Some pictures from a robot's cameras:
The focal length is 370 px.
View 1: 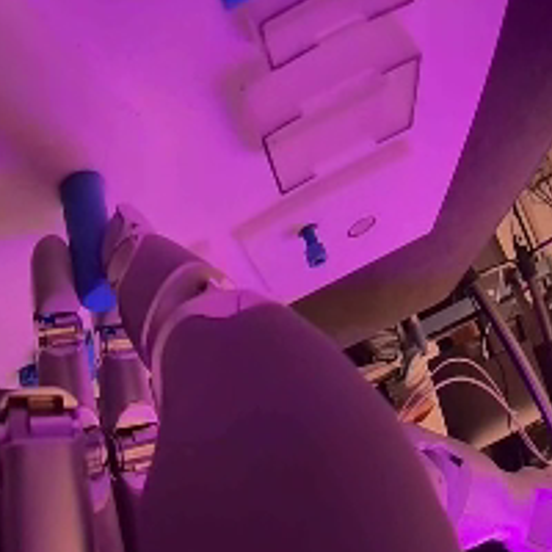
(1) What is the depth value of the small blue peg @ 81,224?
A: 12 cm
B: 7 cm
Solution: A
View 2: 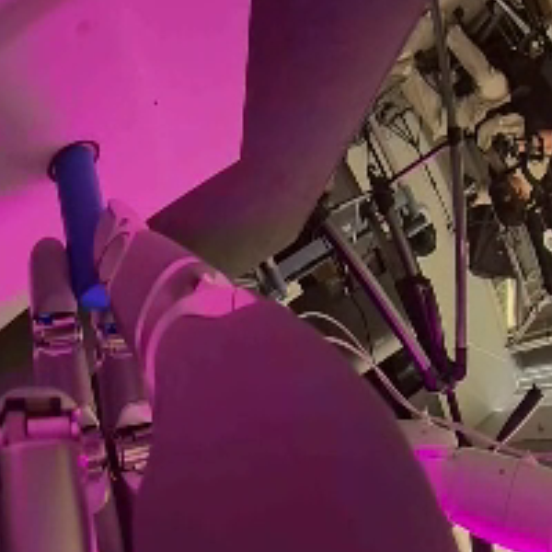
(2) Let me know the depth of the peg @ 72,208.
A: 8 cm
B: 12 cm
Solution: B
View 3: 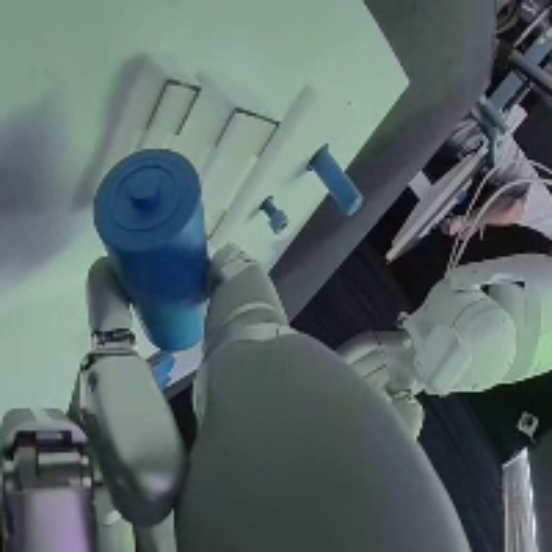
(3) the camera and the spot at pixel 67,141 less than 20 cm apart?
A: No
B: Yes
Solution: B
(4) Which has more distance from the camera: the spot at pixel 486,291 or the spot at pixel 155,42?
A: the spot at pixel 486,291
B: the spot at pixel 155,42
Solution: A
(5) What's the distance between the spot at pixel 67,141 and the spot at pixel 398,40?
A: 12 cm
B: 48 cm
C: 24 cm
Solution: C
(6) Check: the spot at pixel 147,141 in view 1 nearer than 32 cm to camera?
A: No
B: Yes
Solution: B
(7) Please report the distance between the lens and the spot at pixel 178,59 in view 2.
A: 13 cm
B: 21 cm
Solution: A
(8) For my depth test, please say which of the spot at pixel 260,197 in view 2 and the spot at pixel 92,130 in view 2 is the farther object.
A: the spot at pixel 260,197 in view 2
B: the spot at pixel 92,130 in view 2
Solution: A
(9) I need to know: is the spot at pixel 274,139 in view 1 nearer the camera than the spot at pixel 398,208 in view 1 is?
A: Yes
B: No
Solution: A
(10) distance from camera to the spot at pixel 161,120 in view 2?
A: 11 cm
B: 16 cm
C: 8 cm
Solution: B
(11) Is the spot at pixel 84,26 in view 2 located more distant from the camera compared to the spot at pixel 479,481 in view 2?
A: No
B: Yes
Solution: A
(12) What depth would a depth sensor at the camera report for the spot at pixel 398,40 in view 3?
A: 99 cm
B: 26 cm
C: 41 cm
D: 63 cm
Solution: B
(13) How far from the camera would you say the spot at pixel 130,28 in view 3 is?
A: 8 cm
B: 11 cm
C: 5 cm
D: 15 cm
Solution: B
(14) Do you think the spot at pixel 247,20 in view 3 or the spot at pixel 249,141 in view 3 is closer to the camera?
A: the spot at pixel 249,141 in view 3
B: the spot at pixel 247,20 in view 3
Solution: B
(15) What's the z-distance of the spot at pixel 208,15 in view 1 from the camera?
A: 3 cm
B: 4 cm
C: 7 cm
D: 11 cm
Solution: D
